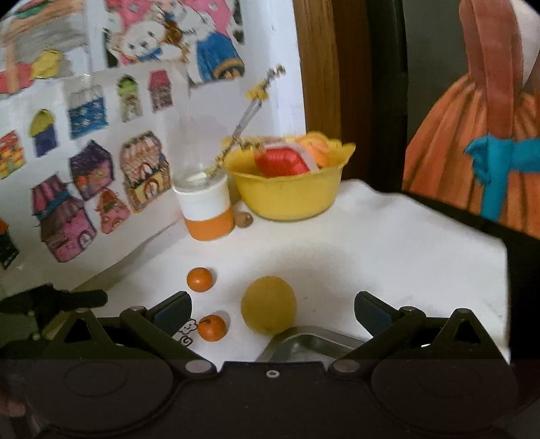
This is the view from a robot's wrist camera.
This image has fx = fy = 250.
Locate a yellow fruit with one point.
<268, 305>
